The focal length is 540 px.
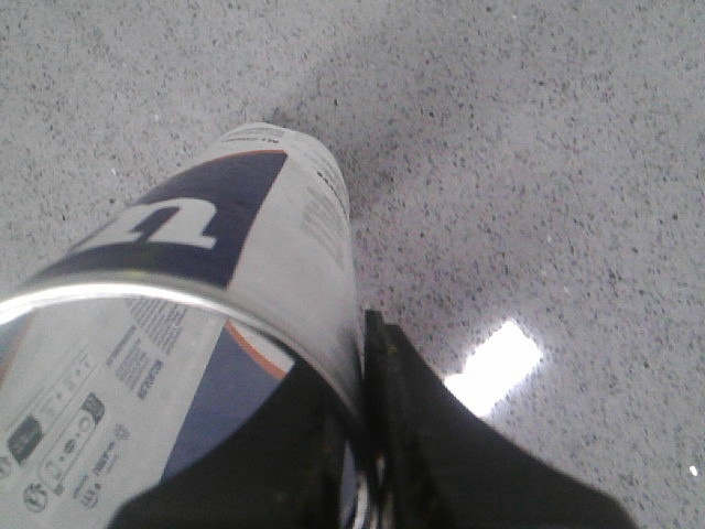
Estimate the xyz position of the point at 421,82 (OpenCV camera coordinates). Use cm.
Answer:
(3.8, -8.8, 30.1)

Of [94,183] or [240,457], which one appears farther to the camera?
[94,183]

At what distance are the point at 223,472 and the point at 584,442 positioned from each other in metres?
0.252

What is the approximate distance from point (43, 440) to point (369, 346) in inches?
3.07

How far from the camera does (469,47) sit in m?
0.301

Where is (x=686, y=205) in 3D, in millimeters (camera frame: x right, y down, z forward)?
(171, -18, 280)

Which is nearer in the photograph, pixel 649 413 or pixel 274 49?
pixel 649 413

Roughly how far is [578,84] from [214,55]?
20.4cm

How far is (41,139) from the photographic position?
1.039ft

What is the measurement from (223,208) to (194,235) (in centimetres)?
1.7

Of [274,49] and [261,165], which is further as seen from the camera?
[274,49]

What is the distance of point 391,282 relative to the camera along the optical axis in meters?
0.288

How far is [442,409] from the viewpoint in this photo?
0.277 ft

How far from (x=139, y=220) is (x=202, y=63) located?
0.227m

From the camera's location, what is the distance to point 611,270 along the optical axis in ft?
0.915

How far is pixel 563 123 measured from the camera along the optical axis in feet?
0.954

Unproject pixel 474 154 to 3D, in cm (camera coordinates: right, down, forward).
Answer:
(6.5, -4.6, 29.3)

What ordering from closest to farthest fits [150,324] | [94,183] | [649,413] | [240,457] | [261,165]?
[240,457]
[150,324]
[261,165]
[649,413]
[94,183]

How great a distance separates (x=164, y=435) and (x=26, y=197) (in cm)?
22.8

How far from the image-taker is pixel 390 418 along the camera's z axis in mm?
86

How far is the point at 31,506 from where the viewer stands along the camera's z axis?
4.53 inches

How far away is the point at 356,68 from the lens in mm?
305

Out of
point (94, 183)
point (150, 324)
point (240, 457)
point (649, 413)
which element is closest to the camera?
point (240, 457)
